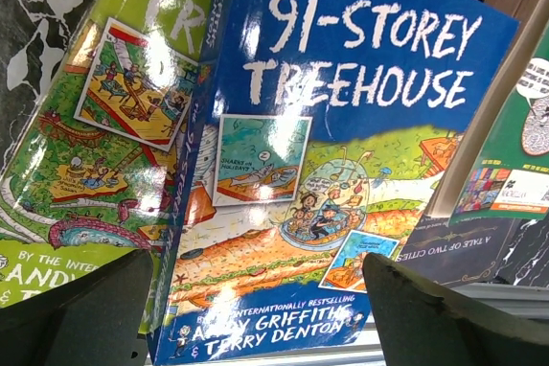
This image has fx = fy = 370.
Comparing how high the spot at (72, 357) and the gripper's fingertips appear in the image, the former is lower.
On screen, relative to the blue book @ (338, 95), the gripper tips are lower.
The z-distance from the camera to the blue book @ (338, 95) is 14.7 cm.
